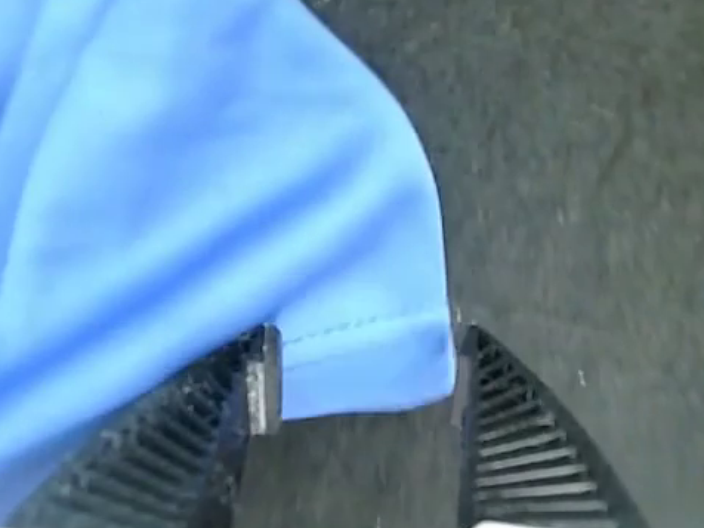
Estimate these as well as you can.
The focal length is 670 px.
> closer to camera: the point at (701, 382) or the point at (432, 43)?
the point at (432, 43)
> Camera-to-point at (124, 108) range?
113 mm
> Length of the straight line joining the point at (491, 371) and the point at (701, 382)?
55 mm
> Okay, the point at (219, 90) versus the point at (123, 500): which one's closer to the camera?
the point at (123, 500)
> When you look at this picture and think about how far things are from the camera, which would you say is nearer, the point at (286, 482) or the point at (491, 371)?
the point at (491, 371)
